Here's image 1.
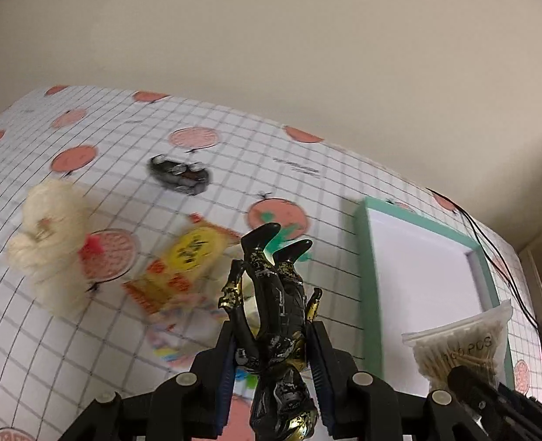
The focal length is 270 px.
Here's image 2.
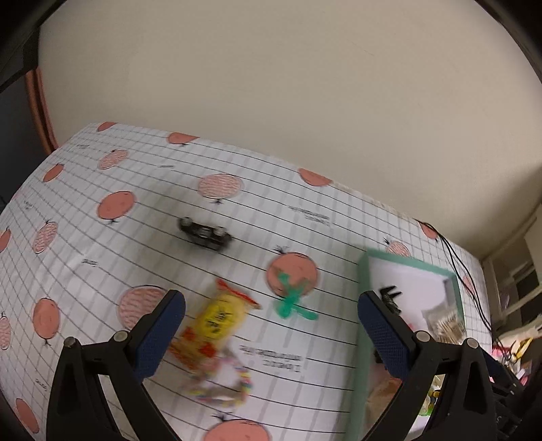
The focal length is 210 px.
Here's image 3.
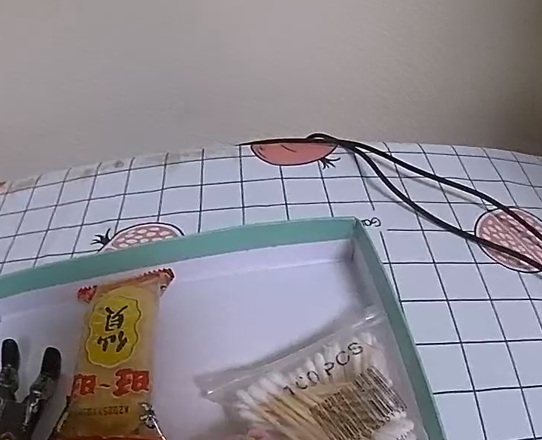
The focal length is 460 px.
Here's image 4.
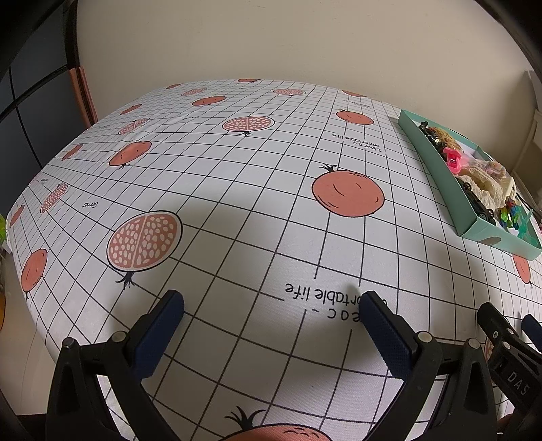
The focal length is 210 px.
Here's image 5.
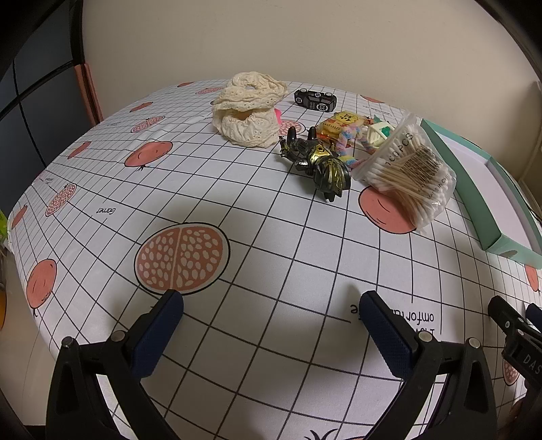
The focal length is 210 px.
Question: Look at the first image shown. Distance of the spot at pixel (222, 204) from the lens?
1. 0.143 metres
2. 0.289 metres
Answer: 2

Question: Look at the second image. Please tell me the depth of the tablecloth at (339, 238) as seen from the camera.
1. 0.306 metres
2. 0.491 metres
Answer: 1

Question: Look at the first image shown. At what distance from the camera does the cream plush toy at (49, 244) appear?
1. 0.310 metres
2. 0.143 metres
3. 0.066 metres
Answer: 2

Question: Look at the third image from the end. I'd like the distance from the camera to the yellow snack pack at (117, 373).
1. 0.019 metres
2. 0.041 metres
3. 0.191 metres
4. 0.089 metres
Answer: 3

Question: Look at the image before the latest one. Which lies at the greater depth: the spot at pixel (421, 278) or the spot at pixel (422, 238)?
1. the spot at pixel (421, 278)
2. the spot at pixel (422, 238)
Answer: 2

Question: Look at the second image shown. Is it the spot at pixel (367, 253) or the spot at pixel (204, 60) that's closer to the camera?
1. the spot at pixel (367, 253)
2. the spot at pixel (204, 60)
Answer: 1

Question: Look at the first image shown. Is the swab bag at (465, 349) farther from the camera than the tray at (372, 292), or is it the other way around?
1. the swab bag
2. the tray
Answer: 2

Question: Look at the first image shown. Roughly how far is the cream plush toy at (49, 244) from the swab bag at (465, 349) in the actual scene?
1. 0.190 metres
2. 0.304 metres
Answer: 2

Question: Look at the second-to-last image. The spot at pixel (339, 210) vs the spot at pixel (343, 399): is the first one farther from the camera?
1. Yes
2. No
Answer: 1

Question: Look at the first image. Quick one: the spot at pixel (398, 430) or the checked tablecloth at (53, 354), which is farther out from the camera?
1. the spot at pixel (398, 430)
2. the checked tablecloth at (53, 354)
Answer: 2

